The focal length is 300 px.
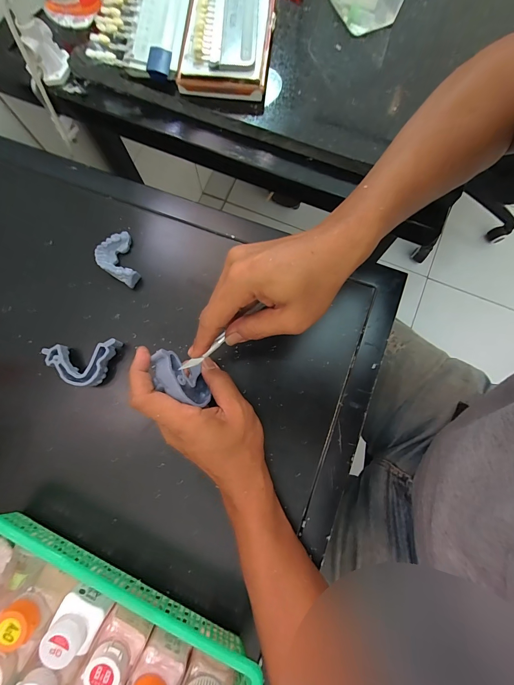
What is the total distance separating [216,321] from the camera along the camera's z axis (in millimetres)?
249

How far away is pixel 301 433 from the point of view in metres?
0.345

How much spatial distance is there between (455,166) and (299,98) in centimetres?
18.8

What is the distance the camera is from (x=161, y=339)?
36.3 cm

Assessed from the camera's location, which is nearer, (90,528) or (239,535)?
(239,535)

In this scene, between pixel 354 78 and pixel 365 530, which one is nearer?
pixel 354 78

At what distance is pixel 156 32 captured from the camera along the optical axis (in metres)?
0.339

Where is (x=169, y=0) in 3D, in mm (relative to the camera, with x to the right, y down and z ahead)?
(-101, -398, 354)

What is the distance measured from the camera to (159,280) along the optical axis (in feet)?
1.241

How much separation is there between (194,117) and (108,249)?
18.7 cm

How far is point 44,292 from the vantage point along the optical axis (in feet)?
1.219

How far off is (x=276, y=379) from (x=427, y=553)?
10.03 inches

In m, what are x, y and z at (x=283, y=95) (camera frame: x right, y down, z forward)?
(0.030, -0.280, 0.345)

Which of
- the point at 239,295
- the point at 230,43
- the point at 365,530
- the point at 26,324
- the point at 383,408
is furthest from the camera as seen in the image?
the point at 383,408

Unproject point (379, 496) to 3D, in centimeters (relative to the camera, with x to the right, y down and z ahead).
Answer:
(18.4, 23.1, 45.8)

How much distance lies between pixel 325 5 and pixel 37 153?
1.347 feet

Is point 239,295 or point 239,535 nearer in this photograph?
point 239,295

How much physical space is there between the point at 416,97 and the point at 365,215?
0.713ft

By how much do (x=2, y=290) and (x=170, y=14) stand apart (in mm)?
378

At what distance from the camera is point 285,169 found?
0.373 meters

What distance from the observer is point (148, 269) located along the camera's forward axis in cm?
38.3

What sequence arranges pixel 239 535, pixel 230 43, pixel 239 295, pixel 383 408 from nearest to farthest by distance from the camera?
pixel 239 295
pixel 239 535
pixel 230 43
pixel 383 408

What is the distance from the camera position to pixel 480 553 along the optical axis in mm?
283
